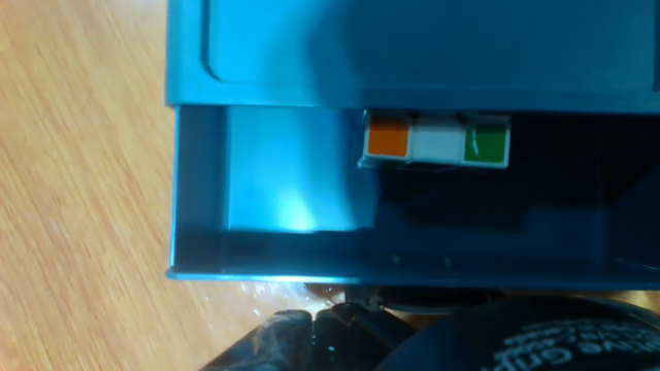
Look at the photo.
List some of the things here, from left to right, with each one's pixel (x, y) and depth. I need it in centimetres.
- blue drawer box: [269, 99]; 16.9 cm
- colored block: [388, 136]; 19.2 cm
- colored block: [435, 140]; 19.2 cm
- colored block: [484, 143]; 19.2 cm

